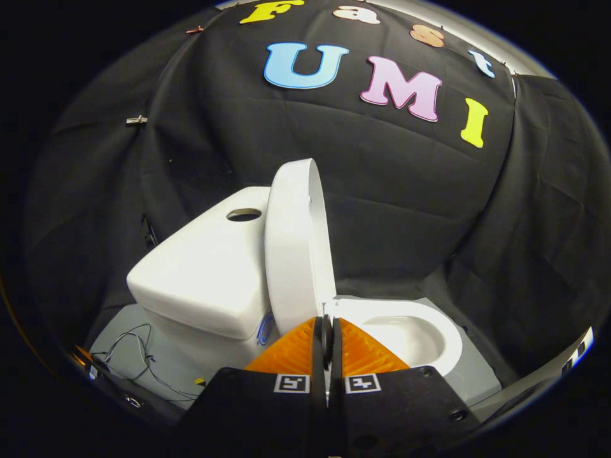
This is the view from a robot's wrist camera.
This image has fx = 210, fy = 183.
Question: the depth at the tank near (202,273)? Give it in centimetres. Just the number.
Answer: 14.9

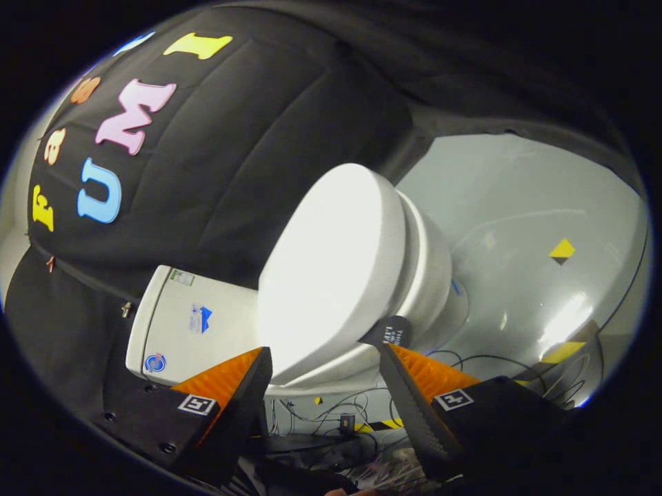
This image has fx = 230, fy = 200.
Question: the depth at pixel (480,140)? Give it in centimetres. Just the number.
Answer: 59.2

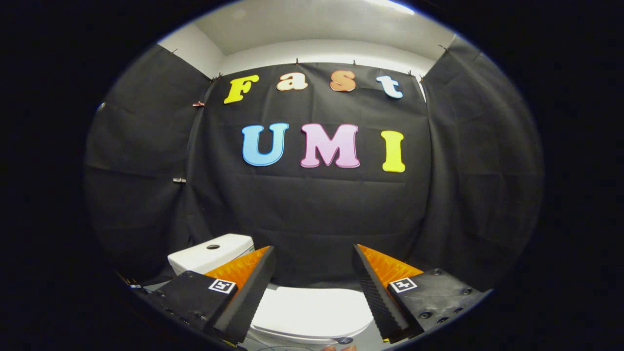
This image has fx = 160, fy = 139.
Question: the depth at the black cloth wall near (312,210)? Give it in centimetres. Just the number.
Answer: 90.5

